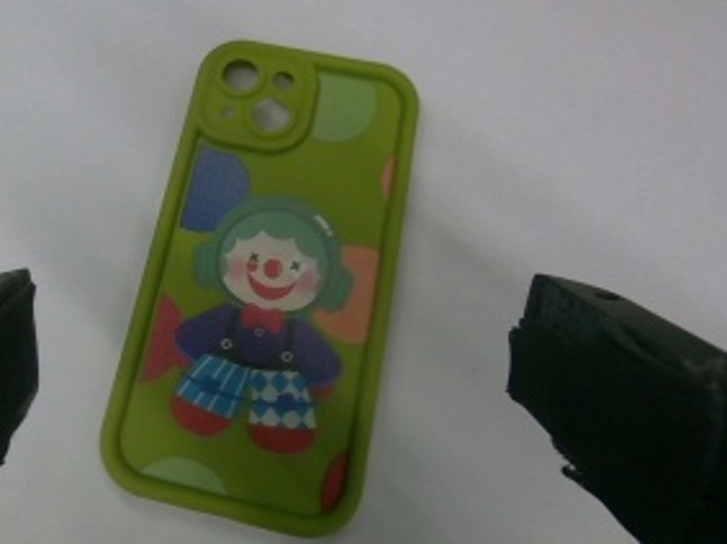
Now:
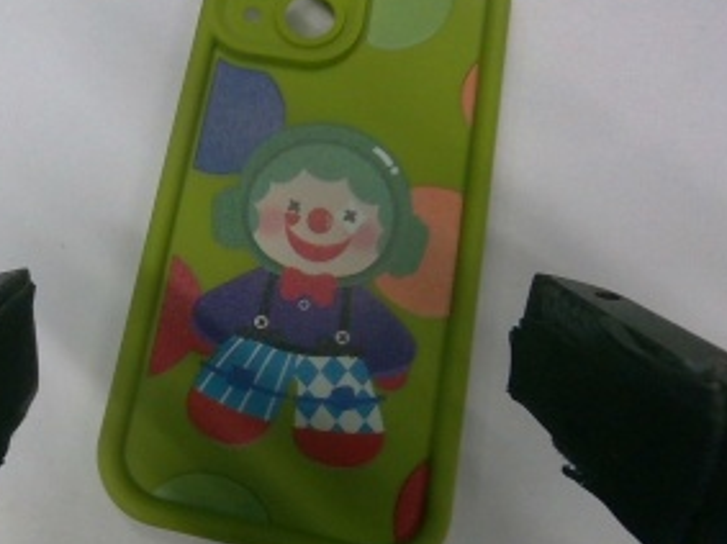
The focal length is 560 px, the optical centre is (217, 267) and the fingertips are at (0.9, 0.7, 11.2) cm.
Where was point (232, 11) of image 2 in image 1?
[212, 109]
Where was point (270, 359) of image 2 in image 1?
[232, 372]
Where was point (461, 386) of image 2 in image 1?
[373, 395]
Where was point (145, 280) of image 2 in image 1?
[140, 310]
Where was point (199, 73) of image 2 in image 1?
[185, 154]
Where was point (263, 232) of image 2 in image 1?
[230, 276]
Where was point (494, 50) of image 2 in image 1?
[406, 144]
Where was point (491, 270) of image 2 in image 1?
[402, 309]
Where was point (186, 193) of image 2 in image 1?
[173, 245]
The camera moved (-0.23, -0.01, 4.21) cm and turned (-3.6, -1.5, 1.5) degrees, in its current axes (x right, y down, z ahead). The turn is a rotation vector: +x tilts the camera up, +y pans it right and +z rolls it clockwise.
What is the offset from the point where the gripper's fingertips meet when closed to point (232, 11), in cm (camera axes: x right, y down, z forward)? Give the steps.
In image 1: (212, 109)
Lens distortion: small
Without the rotation = (212, 109) rotated by (3.6, 1.5, -1.5) degrees = (222, 70)
Shift in y = 70 − 11 = 59 px
Pixels from centre = 70 − 267 = -197 px
Depth = (focal length × move down − pixels from centre × move ahead) / shift = (560 × (-0.01) − (-197) × 4.21) / 59 = (-5.6 − (-829.37)) / 59 = 823.77 / 59 = 14.0 cm
Right of the camera = (x − centre x) × depth / focal length = (232 − 217) × 14.0 / 560 = 0.4 cm
Down from the camera = (y − centre y) × depth / focal length = (11 − 267) × 14.0 / 560 = -6.4 cm
Offset = (right, down, depth) − fingertips = (0.4, -6.4, 14.0) − (0.9, 0.7, 11.2) = (-0.5, -7.1, 2.8) cm
Would closing now pinch that exact spot? no
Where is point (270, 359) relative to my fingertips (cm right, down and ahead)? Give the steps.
In image 1: (232, 372)
Lens distortion: small
Without the rotation = (232, 372) rotated by (3.6, 1.5, -1.5) degrees = (249, 335)
Shift in y = 335 − 359 = -24 px
Pixels from centre = 335 − 267 = 68 px
Depth = (focal length × move down − pixels from centre × move ahead) / shift = (560 × (-0.01) − 68 × 4.21) / (-24) = (-5.6 − 286.28) / (-24) = -291.88 / (-24) = 12.2 cm
Right of the camera = (x − centre x) × depth / focal length = (270 − 217) × 12.2 / 560 = 1.2 cm
Down from the camera = (y − centre y) × depth / focal length = (359 − 267) × 12.2 / 560 = 2.0 cm
Offset = (right, down, depth) − fingertips = (1.2, 2.0, 12.2) − (0.9, 0.7, 11.2) = (0.3, 1.3, 1.0) cm
Would closing now pinch that exact spot? maybe
